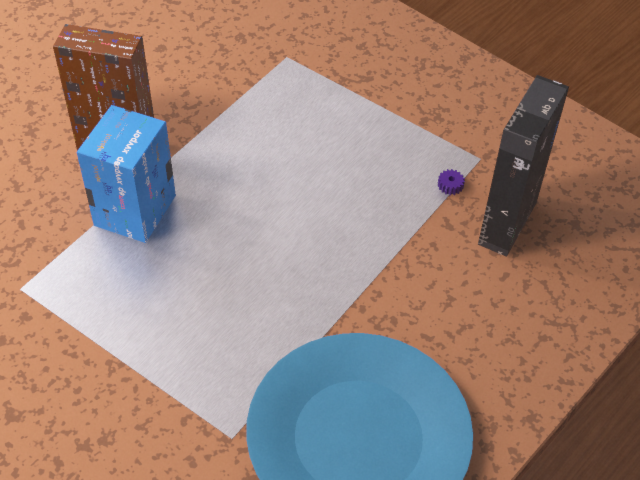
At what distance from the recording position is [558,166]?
4.072ft

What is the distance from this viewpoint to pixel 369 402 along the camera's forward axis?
3.394ft

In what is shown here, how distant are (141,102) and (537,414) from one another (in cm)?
53.8

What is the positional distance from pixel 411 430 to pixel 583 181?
0.395 meters

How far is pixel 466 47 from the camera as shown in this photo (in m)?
1.368

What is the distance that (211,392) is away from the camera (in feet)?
3.415

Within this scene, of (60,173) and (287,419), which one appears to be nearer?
(287,419)

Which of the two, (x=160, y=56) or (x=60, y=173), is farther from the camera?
(x=160, y=56)

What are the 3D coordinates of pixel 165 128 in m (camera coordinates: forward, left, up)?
(1.109, 0.163, 0.118)

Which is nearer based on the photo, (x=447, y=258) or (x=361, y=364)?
(x=361, y=364)

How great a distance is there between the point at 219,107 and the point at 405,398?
0.457 metres

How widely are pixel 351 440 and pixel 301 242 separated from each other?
24.8 cm

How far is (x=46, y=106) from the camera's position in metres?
1.286

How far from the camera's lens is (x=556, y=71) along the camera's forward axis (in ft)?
8.096

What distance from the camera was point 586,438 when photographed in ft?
6.143

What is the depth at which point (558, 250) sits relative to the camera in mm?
1163

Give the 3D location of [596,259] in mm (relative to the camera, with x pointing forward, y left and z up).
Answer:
(1156, -304, -21)
